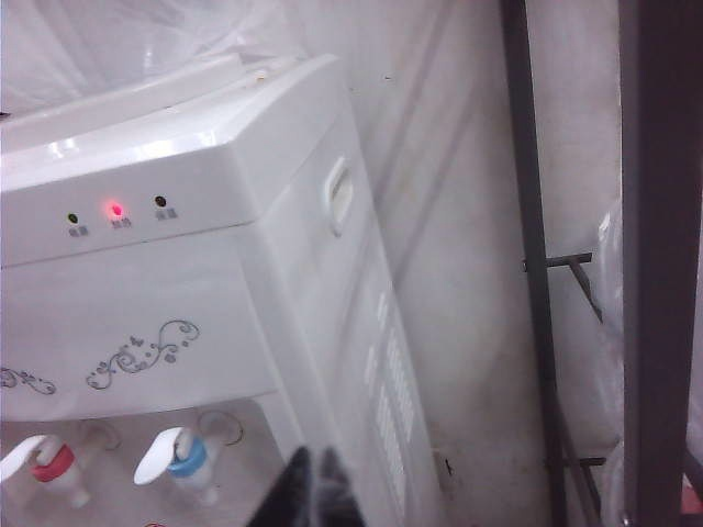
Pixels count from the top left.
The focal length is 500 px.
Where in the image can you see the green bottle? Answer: No green bottle in view, so I can't say.
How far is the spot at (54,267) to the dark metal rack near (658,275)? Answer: 29.4 cm
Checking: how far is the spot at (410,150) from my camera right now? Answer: 51.7 cm
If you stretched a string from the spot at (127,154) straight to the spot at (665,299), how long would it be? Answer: 25.6 cm
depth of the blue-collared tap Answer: 29.9 cm
